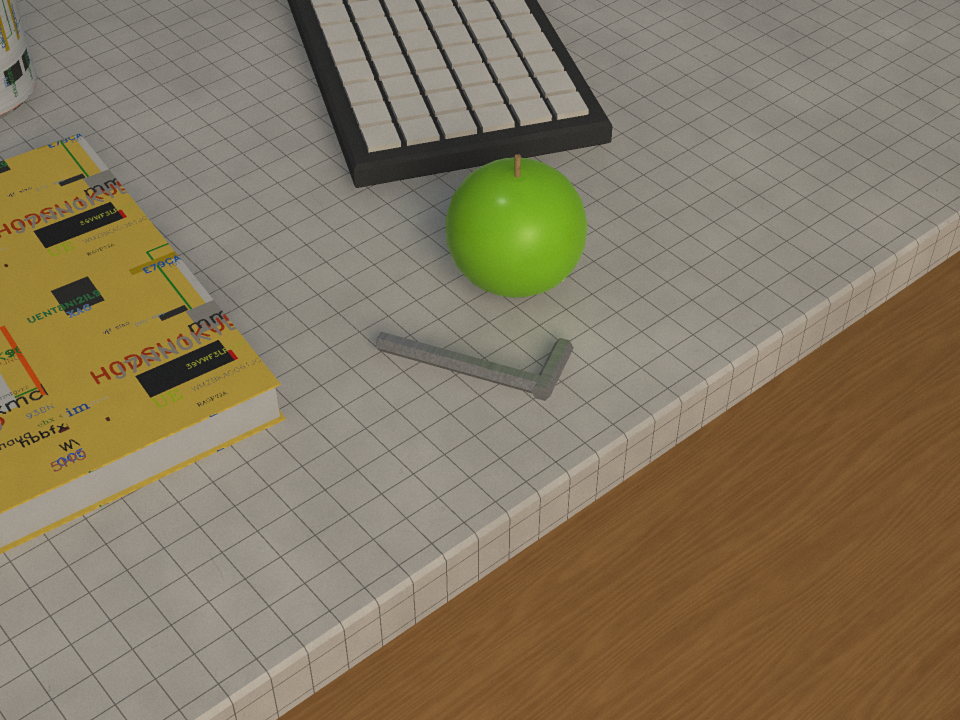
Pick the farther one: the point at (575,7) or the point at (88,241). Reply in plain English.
That's the point at (575,7).
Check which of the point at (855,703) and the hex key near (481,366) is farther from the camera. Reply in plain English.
The more distant is the point at (855,703).
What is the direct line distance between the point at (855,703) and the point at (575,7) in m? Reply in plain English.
It comes to 0.872m.
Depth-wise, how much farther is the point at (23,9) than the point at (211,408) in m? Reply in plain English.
Around 0.245m deeper.
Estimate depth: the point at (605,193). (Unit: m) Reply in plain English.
It's roughly 0.663m from the lens.
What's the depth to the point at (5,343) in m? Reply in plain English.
Looks like 0.561m.
